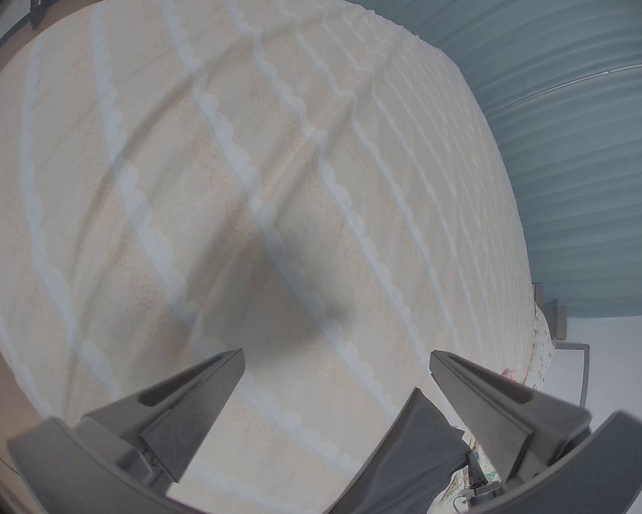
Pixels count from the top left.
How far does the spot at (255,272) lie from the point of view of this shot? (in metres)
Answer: 0.133 m
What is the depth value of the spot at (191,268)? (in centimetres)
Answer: 11.2 cm
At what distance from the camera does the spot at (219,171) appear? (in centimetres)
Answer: 12.4 cm
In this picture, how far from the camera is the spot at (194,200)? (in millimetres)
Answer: 115 mm
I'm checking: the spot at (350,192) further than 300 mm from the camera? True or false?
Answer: false
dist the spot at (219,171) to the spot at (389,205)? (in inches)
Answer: 6.4 in
